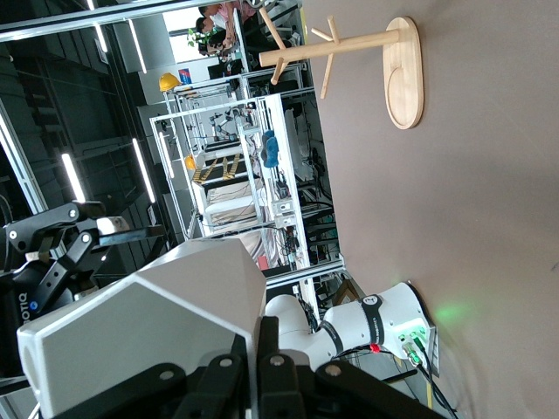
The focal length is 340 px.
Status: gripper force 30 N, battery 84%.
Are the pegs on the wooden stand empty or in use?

Empty

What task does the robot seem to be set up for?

Probably hanging something on a rack

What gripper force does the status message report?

The reported gripper force is 30 N.

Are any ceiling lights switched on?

Yes, several are lit

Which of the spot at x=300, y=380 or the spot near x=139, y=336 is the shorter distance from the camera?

The spot at x=300, y=380

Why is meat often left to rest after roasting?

Resting helps the meat keep its juices when it is sliced.

